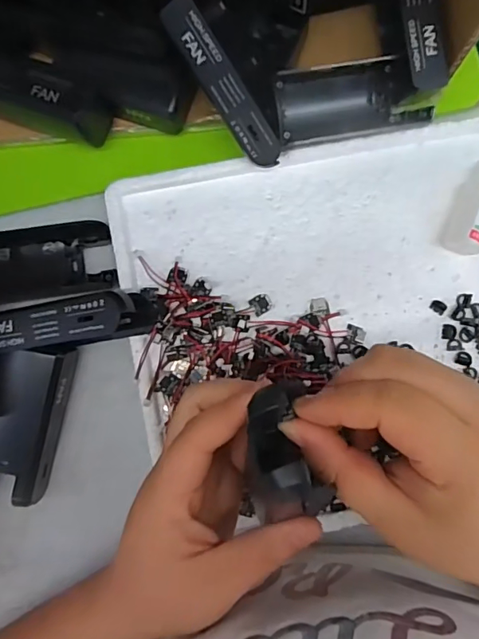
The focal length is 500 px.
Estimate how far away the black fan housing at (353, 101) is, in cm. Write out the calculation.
Edges: (278, 128), (432, 106)
Real span ≈ 10.2 cm
Span in the image = √((432 − 278)² + (128 − 106)²) = 156 px
Depth = focal length × real span ÷ span in the image = 500 × 10.2 ÷ 156 = 32.7 cm
